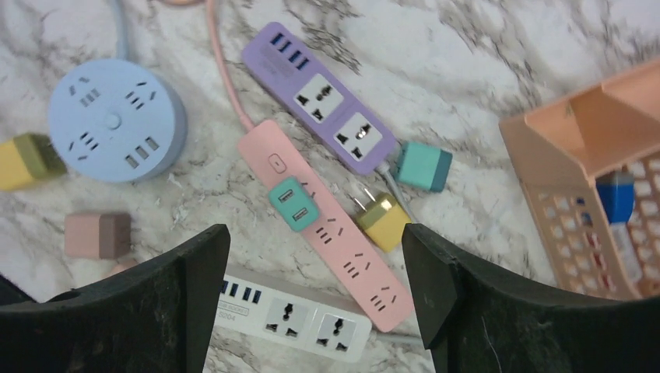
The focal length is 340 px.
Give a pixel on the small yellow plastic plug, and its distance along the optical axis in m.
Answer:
(383,220), 0.317 m

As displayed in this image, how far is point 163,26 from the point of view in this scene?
319mm

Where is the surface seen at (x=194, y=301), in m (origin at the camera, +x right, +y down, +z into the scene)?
(-0.044, 0.036, 0.108)

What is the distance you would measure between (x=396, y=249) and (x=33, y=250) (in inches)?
13.97

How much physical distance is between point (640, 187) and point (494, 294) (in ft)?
1.169

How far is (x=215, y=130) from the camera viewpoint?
1.075 ft

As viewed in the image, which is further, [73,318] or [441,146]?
[441,146]

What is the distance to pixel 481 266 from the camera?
0.093 meters

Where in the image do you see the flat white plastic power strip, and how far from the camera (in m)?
(292, 315), 0.313 m

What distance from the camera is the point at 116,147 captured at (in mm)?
293

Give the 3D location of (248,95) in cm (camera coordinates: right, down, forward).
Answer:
(-8.2, -9.1, 32.8)

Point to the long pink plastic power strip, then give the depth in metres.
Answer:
(343, 265), 0.316 metres

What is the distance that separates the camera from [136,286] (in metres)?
0.079

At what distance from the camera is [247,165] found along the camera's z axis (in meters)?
0.332

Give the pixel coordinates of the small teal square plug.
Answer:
[293, 203]

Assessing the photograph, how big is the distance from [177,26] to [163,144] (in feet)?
0.387

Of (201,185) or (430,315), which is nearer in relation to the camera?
(430,315)

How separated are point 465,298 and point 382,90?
0.284 m

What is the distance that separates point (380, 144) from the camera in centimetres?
31.0

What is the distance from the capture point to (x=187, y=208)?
0.330 meters
